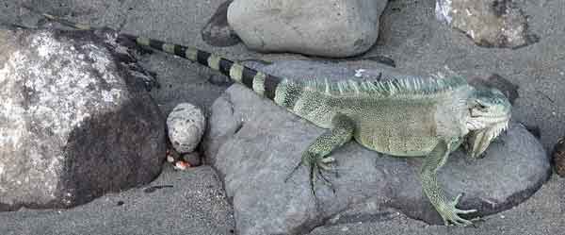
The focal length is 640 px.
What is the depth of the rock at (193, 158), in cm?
432.8
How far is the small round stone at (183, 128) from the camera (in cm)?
427.0
